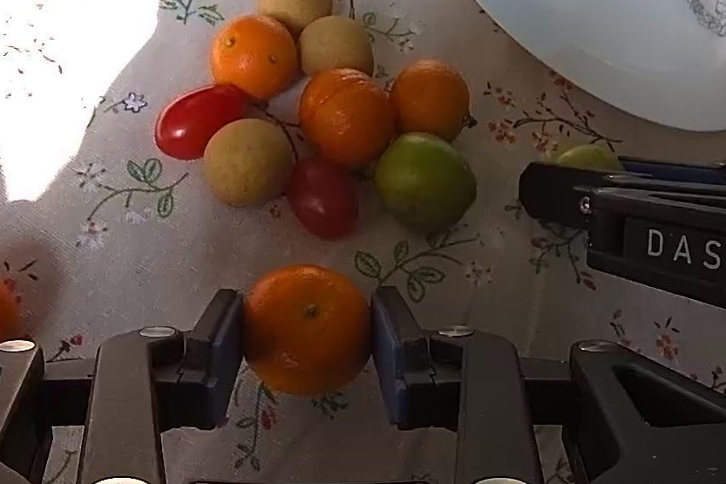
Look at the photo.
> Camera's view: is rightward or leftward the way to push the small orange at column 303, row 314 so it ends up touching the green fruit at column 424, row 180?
Rightward.
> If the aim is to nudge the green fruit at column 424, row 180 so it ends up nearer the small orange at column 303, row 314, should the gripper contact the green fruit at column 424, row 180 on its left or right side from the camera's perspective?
Right.
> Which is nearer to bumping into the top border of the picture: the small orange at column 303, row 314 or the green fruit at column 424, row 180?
The green fruit.
